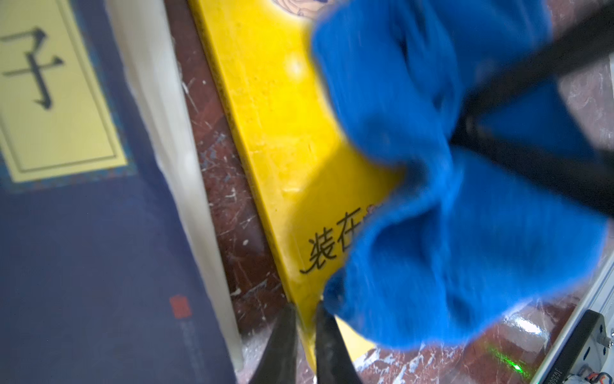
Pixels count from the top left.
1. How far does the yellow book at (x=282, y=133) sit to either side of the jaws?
0.9 cm to the left.
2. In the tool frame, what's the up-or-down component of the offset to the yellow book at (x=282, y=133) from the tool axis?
6.8 cm up.
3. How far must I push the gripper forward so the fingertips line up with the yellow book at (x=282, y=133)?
2.4 cm.
